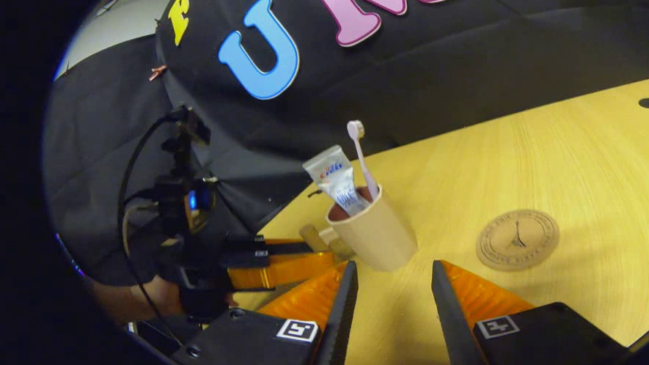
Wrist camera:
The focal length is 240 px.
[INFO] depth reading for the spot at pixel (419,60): 39 cm.
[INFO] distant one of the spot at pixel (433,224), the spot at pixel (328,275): The spot at pixel (433,224).
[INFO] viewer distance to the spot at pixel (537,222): 16 cm.
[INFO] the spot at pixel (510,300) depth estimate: 7 cm.
